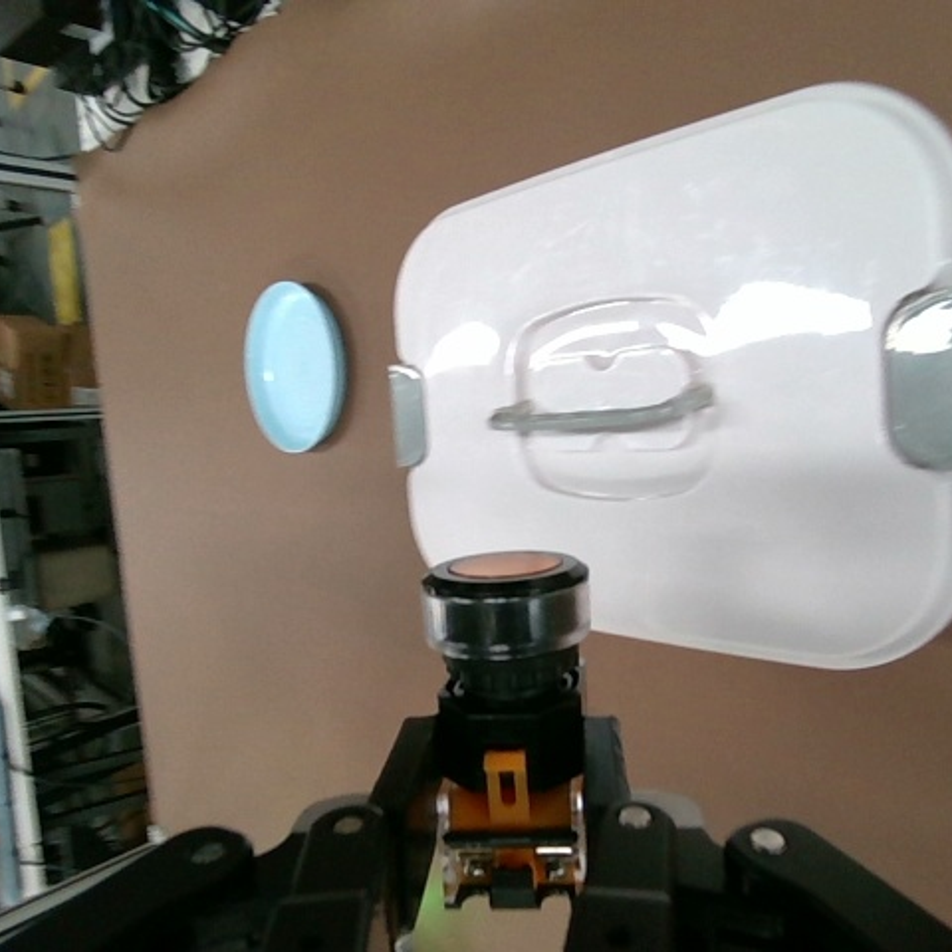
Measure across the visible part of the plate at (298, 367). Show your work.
Physical size ≈ 18.2 cm
Edge pixels: (295, 282), (295, 453)
Size in the image = 453 − 282 = 171 px
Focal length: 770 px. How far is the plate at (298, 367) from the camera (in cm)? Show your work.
Depth = focal length × physical size ÷ size in the image = 770 × 18.2 ÷ 171 = 82.0 cm
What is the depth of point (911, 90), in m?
0.41
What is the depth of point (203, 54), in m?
0.90
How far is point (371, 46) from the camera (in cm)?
70.7
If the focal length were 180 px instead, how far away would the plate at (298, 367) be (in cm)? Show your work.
Depth = focal length × physical size ÷ size in the image = 180 × 18.2 ÷ 171 = 19.2 cm
